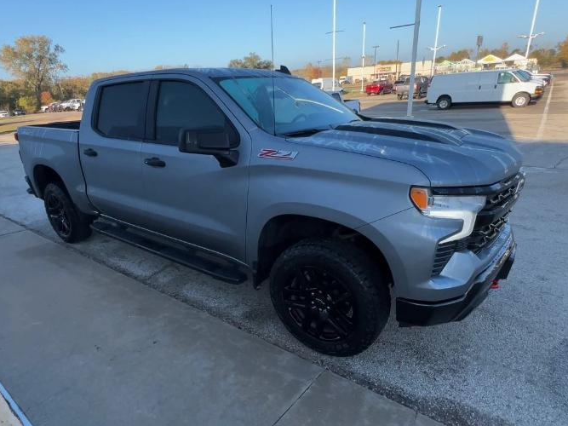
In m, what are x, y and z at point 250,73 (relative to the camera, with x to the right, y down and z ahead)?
(-0.29, -1.18, 3.38)

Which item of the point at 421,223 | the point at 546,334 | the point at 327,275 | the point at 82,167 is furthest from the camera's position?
the point at 82,167

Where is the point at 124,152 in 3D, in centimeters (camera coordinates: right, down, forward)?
(-143, -54, 346)

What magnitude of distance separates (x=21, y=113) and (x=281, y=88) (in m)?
81.1

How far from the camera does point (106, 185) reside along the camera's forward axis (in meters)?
3.77

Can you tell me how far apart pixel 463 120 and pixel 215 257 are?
16.3m

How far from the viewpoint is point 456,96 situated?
23068 millimetres

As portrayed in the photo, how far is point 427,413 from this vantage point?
2226 mm

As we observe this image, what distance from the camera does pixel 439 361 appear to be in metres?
2.67

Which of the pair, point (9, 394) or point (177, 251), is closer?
point (9, 394)

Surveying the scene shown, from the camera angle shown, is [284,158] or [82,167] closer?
[284,158]

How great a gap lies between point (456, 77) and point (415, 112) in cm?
300

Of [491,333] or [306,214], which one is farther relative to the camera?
[491,333]

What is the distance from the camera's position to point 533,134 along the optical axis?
12.2m

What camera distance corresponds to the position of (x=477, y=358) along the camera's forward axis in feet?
8.85

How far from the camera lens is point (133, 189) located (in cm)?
350

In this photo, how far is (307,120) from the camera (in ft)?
10.2

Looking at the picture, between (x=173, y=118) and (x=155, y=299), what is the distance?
1.58m

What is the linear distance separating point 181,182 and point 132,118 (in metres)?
0.94

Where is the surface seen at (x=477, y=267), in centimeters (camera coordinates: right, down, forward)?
(106, 30, 227)

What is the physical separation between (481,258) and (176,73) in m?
2.56

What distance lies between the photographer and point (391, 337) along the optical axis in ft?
9.62

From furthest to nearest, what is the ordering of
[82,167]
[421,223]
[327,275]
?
[82,167] → [327,275] → [421,223]
